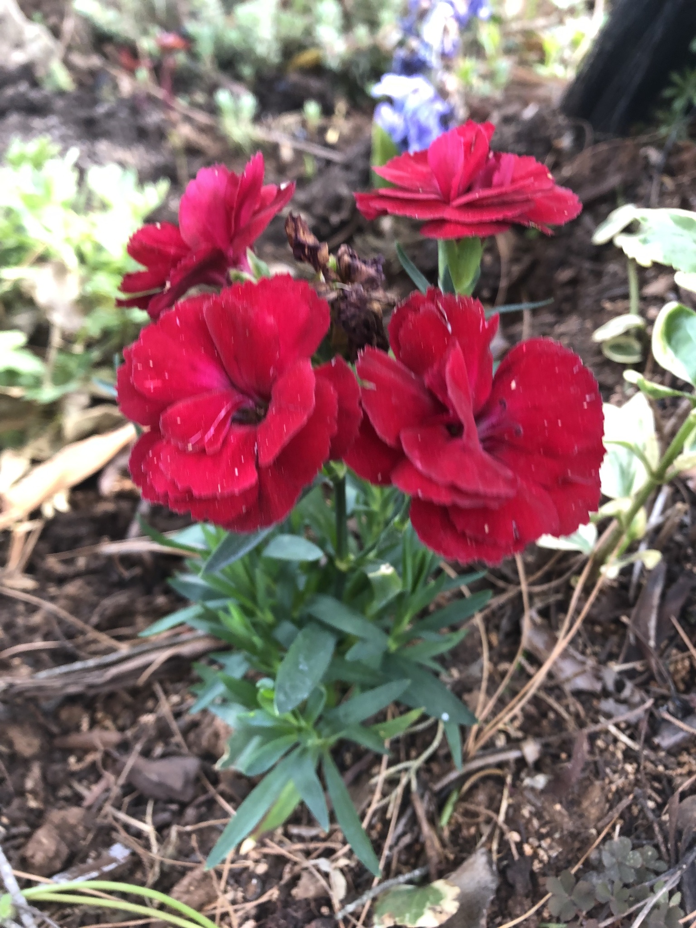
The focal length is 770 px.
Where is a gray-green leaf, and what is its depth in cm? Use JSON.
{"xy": [302, 666], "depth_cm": 18.1}
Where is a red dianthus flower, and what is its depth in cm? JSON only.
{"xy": [479, 431], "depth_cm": 14.0}
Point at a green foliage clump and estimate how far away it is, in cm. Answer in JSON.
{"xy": [320, 647], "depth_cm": 18.8}
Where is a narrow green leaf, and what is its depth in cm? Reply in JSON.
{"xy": [349, 817], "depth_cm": 19.0}
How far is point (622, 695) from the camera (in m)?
0.22
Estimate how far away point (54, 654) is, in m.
0.26
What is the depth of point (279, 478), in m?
0.13
